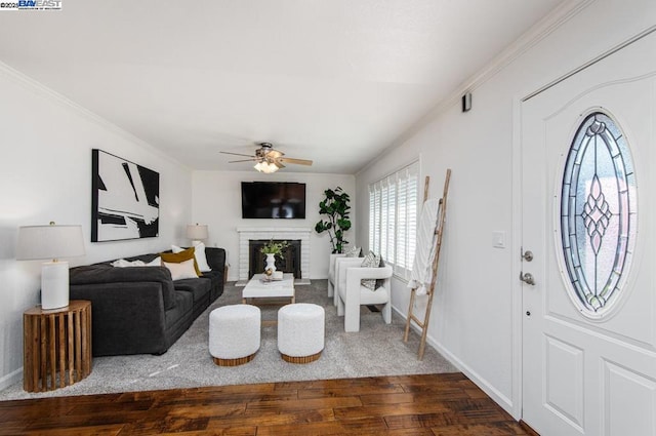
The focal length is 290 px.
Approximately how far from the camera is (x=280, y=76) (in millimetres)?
2420

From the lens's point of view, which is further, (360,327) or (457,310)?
(360,327)

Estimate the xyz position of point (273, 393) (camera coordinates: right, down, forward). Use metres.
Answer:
(-0.43, 1.36, 2.26)

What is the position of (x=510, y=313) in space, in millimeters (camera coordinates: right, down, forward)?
(1291, 673, 2057)

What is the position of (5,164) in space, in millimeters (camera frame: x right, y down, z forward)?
(-2579, -426, 2332)

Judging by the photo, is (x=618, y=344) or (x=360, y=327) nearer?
(x=618, y=344)

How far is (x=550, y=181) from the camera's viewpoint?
175cm

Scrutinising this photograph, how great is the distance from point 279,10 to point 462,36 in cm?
117

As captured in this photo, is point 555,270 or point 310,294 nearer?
point 555,270

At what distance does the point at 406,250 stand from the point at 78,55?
3809 millimetres

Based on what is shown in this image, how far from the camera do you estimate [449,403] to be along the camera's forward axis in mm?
2158

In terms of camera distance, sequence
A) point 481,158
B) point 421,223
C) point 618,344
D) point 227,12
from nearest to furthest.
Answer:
1. point 618,344
2. point 227,12
3. point 481,158
4. point 421,223

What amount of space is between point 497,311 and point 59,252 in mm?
3393

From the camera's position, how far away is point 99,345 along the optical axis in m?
2.71

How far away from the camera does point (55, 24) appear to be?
1.80m

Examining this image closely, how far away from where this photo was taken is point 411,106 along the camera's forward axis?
304cm

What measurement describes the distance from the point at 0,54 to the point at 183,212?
417 cm

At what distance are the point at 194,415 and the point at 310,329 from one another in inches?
43.7

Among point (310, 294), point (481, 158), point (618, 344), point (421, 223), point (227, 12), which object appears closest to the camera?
point (618, 344)

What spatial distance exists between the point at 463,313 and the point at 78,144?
4255 mm

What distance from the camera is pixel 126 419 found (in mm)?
1970

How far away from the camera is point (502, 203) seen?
7.08 ft

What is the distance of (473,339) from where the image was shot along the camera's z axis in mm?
2480
